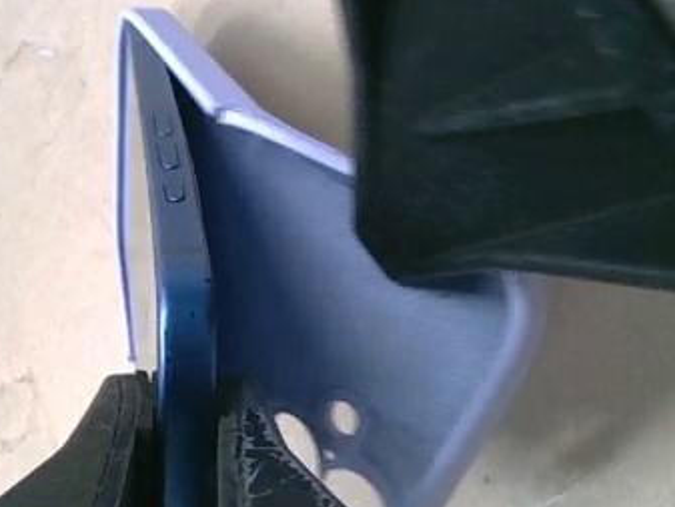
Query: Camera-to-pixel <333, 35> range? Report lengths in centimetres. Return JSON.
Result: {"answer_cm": 21.8}
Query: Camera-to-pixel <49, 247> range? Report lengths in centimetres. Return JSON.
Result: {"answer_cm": 29.3}
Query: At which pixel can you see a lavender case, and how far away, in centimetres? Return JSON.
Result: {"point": [339, 337], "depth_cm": 15.8}
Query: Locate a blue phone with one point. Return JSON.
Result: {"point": [183, 359]}
